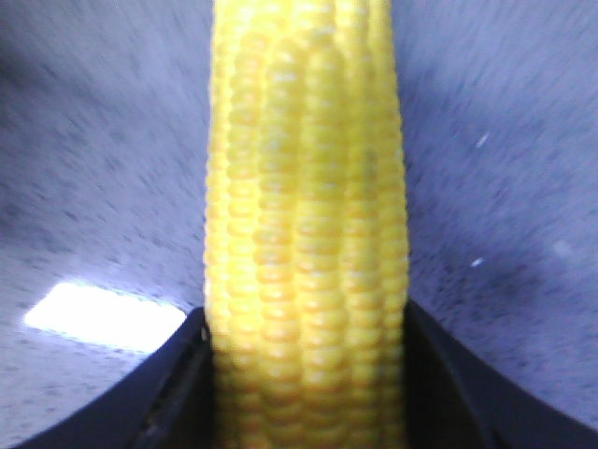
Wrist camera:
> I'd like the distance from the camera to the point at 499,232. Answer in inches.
That's 8.0 in.
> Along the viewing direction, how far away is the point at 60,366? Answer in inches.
7.8 in, roughly.
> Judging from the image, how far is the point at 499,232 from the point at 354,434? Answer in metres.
Best guess: 0.143 m.
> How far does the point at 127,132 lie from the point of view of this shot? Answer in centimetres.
The camera is 20.1 cm from the point at 127,132.
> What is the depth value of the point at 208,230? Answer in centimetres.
About 10.0 cm from the camera.
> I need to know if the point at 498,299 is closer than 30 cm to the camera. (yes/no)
Yes.
